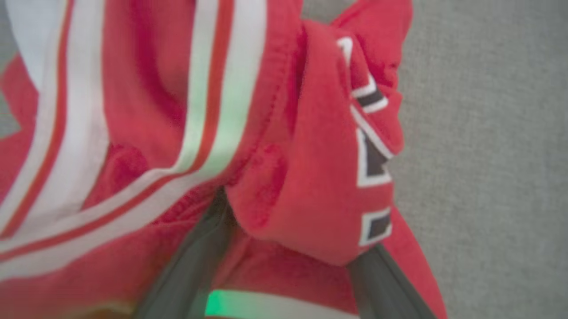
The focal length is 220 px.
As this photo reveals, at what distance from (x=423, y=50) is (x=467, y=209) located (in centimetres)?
9.8

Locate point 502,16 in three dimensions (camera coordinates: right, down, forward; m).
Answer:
(0.151, -0.094, 0.140)

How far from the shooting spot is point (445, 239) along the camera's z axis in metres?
0.118

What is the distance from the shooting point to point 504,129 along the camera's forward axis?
0.127 metres

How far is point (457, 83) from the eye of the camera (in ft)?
0.431

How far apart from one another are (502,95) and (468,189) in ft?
0.215

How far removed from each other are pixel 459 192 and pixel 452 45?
9.2 cm

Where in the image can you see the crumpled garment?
(146,111)

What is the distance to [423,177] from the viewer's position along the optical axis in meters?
0.123

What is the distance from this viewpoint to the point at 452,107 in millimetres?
129

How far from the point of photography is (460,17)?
0.454 ft

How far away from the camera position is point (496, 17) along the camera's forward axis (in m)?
0.139

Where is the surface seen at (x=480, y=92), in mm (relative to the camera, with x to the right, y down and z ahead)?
(123, -38, 131)

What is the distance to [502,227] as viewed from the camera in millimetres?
119

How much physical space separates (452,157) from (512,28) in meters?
0.106
